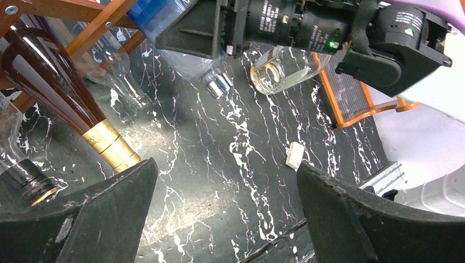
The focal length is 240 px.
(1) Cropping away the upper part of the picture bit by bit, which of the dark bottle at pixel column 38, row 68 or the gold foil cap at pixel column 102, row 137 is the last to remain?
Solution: The gold foil cap
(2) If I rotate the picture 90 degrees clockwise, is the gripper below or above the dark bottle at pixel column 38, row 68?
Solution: Below
